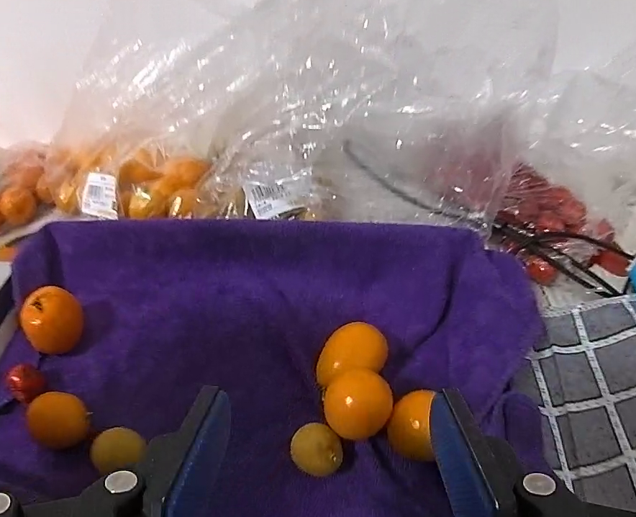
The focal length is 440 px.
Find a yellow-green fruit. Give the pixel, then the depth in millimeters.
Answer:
[316, 448], 185 millimeters

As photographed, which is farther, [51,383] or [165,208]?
[165,208]

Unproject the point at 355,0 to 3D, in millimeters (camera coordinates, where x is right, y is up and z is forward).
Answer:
(28, 206, 310)

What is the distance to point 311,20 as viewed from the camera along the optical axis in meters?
0.26

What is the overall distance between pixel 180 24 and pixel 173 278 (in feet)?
0.63

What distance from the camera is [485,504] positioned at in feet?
0.22

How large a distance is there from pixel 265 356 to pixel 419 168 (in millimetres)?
152

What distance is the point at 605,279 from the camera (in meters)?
0.28

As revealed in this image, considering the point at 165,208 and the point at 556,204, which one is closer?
the point at 556,204

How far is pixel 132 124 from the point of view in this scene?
34.0cm

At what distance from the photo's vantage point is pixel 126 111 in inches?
13.11

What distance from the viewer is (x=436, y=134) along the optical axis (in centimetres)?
25.2

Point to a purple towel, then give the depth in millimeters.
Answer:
(250, 291), 283 millimeters

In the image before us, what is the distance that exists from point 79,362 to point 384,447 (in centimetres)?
19.0

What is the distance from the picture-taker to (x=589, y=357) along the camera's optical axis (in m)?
0.23

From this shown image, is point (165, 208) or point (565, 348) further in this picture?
point (165, 208)

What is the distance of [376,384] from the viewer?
19.2 cm

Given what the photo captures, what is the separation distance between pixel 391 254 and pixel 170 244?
150 millimetres

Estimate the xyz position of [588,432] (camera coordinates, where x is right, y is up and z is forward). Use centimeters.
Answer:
(14.8, -9.3, 19.6)
